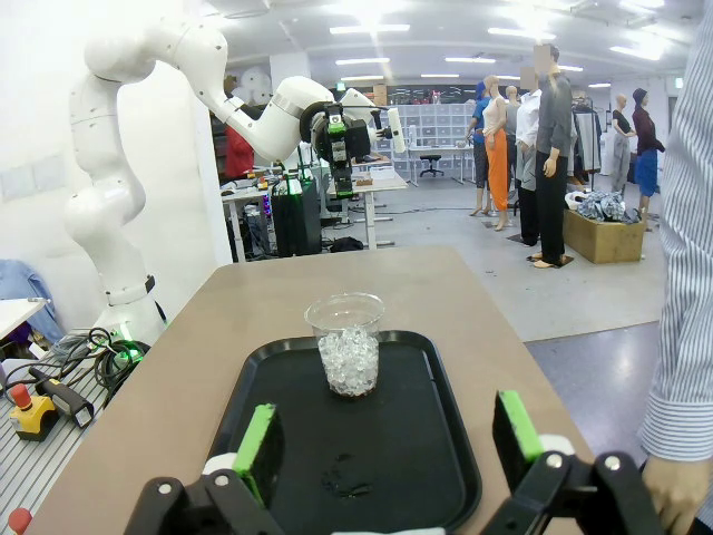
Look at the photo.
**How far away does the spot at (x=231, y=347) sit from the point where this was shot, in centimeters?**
60.2 cm

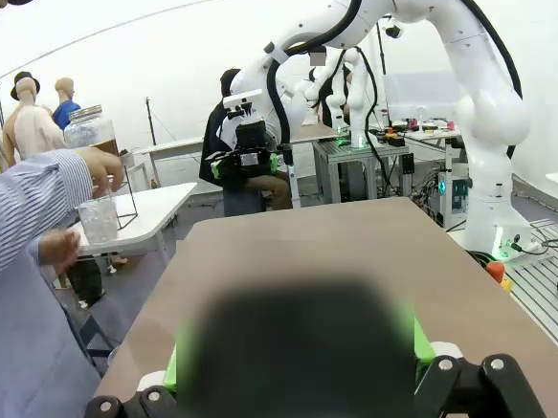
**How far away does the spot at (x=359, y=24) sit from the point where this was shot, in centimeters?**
61.6 cm

